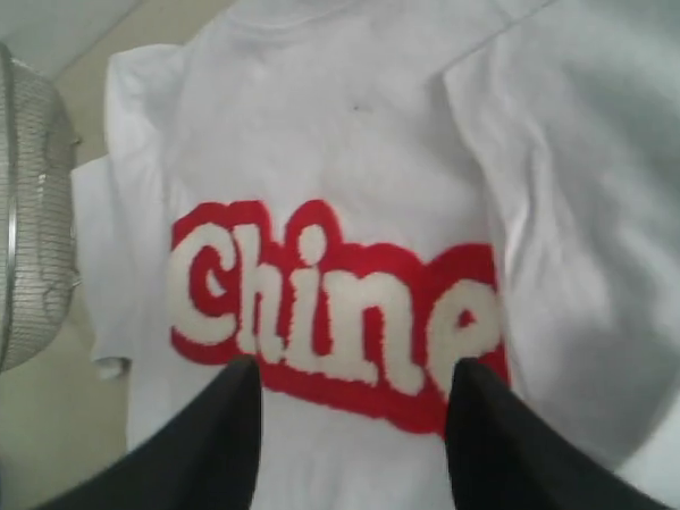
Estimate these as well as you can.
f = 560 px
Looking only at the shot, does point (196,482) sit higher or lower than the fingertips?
Point (196,482) is lower in the shot.

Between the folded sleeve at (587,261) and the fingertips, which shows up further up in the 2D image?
The folded sleeve at (587,261) is further up in the 2D image.

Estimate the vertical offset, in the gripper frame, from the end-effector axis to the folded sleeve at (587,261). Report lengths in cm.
Go 1.9 cm up.

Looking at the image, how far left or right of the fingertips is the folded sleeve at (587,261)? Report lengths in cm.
Best guess: 5.9 cm to the right.

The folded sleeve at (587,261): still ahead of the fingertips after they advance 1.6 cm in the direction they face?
yes

